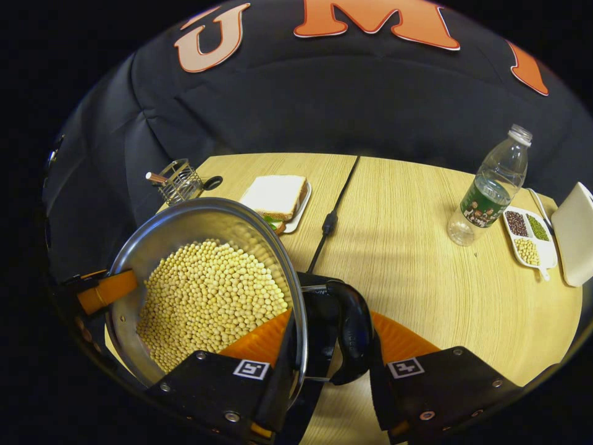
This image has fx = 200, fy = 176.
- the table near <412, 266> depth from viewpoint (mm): 247
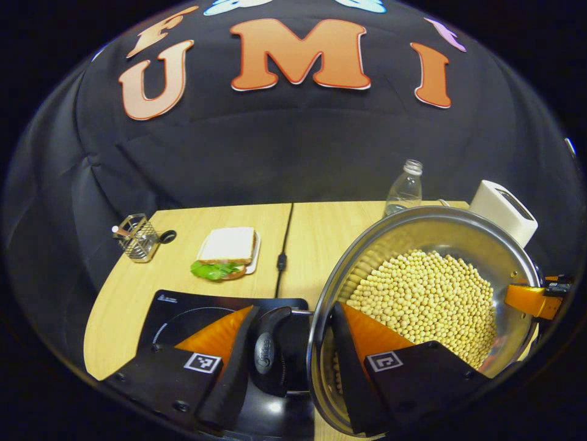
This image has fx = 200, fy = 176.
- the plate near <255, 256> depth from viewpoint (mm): 404
